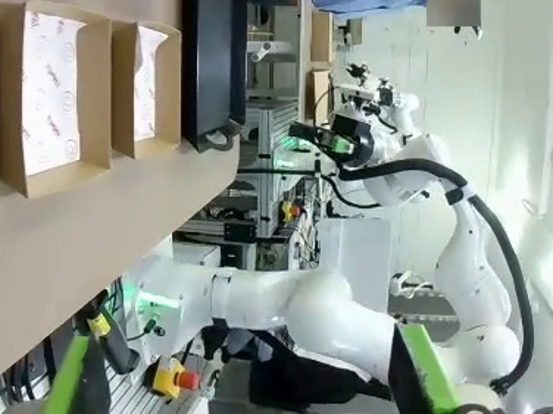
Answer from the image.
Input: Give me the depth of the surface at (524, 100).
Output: 4320 mm
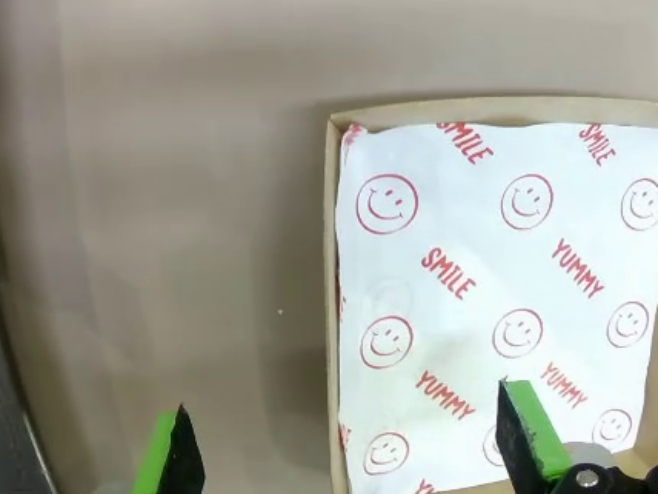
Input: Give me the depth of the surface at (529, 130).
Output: 152 mm
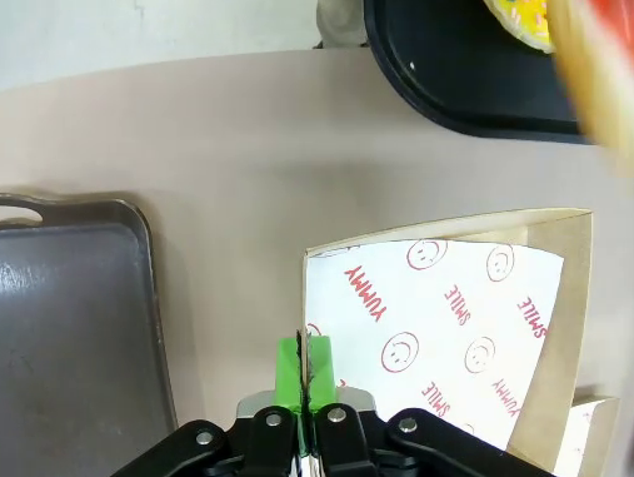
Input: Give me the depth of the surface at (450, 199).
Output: 348 mm
